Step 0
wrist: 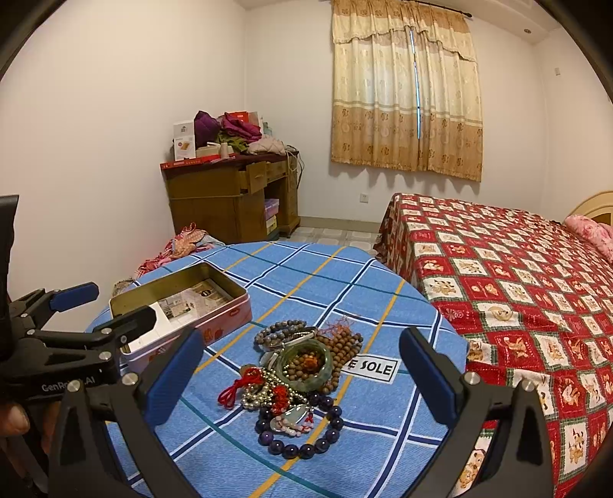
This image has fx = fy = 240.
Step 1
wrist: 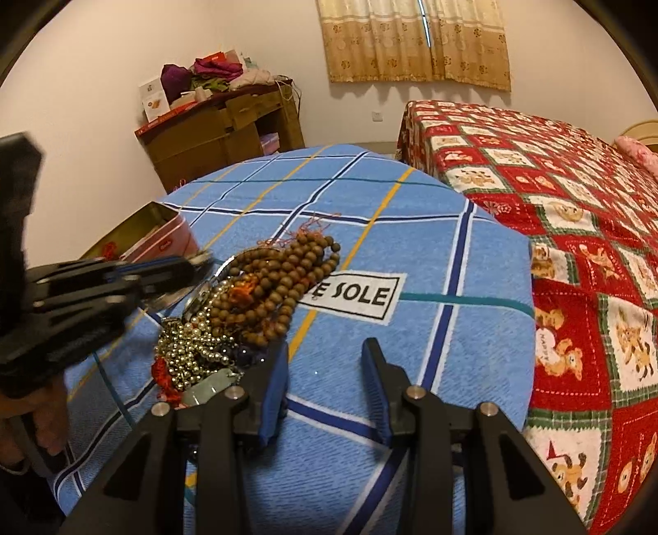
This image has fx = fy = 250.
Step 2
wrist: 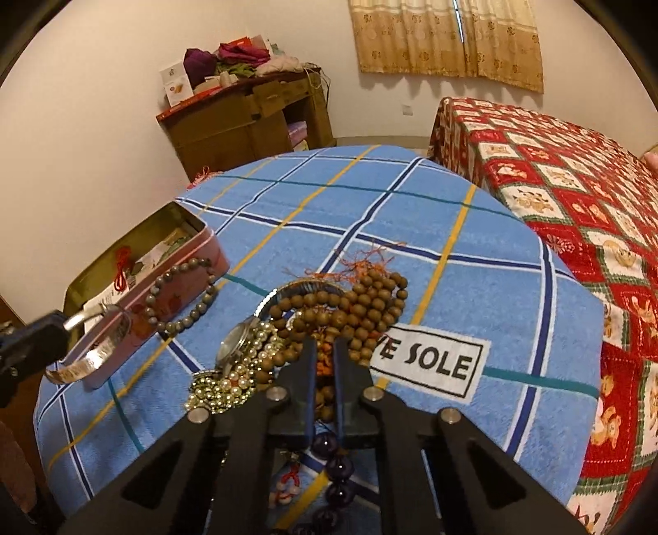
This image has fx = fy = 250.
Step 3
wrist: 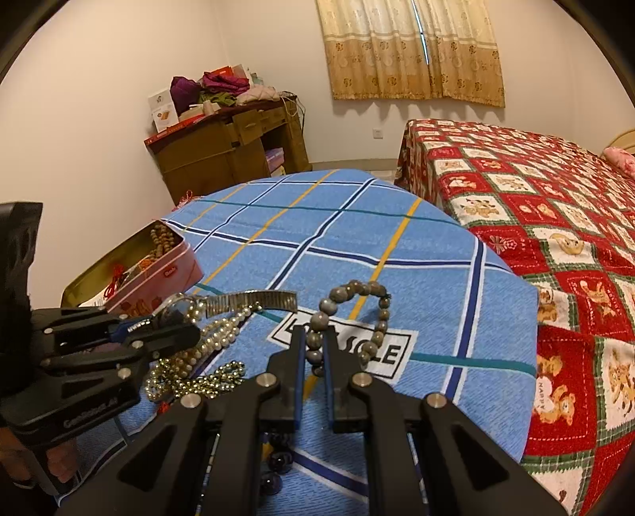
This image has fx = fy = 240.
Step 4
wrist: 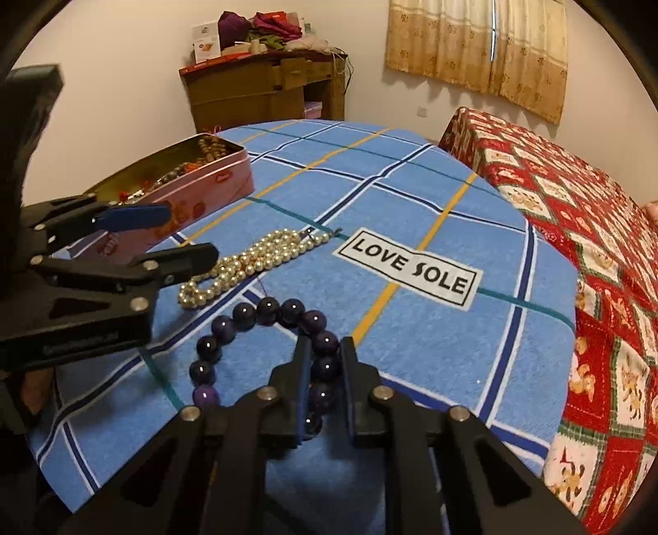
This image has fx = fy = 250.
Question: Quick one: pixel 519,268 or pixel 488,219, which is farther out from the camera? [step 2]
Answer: pixel 488,219

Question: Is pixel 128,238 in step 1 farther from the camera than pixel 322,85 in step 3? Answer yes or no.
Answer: no

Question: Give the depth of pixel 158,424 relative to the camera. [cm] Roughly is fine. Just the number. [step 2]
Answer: 13

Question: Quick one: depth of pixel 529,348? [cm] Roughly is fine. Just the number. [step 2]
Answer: 10

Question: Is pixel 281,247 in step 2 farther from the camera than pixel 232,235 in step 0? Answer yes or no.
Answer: no

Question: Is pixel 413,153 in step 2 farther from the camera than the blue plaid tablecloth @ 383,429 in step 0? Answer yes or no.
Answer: yes

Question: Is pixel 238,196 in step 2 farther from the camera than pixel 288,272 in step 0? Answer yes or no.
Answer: no

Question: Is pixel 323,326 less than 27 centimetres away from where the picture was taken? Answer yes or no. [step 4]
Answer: yes

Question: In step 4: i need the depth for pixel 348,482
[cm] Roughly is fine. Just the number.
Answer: 8

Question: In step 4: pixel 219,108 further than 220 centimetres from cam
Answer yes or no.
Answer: no

